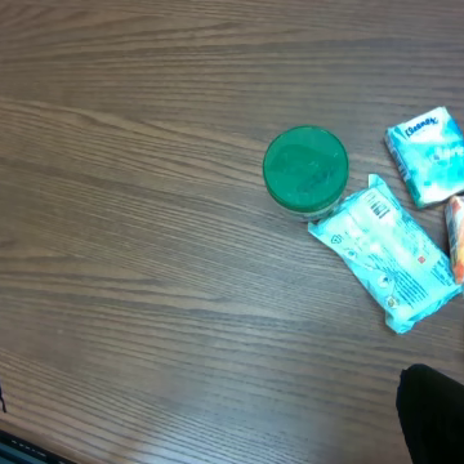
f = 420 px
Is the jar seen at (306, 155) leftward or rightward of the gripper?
Easy: right.

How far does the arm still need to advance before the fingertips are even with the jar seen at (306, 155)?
Looks like 245 mm.

